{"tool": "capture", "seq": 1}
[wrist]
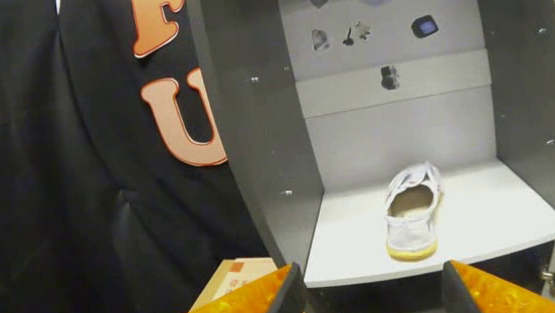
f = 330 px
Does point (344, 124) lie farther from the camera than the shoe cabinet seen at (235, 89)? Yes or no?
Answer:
yes
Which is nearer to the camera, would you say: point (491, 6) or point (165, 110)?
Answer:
point (491, 6)
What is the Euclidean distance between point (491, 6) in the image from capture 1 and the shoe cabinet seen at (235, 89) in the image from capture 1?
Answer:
about 38 cm
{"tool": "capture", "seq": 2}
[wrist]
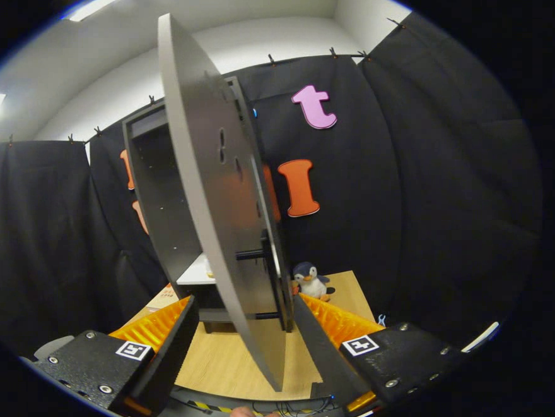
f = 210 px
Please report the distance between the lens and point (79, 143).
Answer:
about 76 cm
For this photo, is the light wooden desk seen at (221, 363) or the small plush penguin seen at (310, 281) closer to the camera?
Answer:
the light wooden desk
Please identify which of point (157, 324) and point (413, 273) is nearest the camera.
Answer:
point (157, 324)
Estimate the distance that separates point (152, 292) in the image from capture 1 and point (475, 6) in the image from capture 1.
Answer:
about 106 cm
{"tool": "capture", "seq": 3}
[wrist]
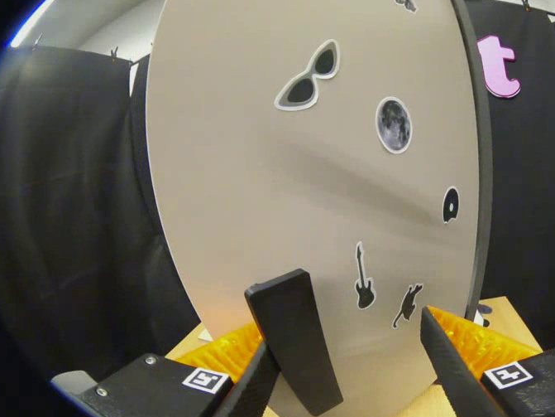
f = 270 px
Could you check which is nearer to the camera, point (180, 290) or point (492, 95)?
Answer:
point (492, 95)
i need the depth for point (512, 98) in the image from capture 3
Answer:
about 52 cm
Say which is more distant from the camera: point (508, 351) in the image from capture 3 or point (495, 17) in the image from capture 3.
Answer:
point (495, 17) in the image from capture 3
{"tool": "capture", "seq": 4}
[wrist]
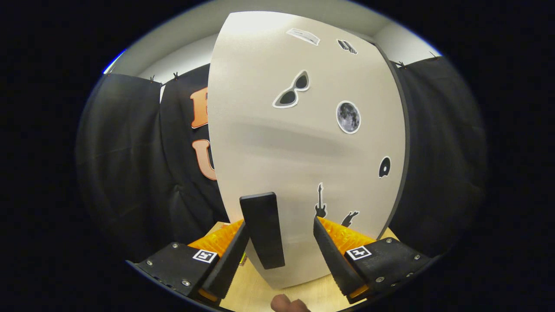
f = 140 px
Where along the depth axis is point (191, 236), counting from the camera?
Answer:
about 62 cm
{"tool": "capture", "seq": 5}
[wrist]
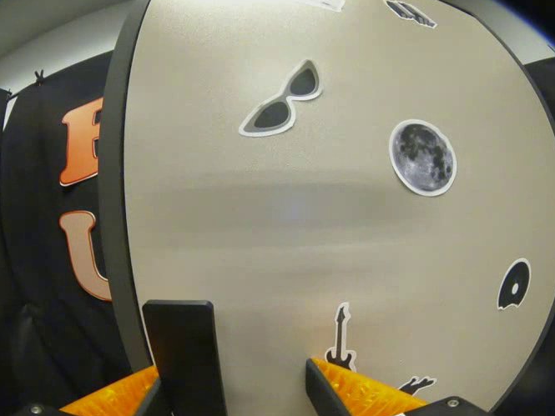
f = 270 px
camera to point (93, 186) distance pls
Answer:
about 53 cm
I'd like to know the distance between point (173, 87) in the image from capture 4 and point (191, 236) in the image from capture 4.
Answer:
about 111 cm
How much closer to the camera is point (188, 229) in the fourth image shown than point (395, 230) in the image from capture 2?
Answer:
26 cm
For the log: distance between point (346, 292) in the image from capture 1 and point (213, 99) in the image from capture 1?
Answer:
about 45 cm
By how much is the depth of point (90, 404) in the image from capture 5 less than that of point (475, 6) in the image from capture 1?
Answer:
34 cm
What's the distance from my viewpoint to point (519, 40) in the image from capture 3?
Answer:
about 44 cm
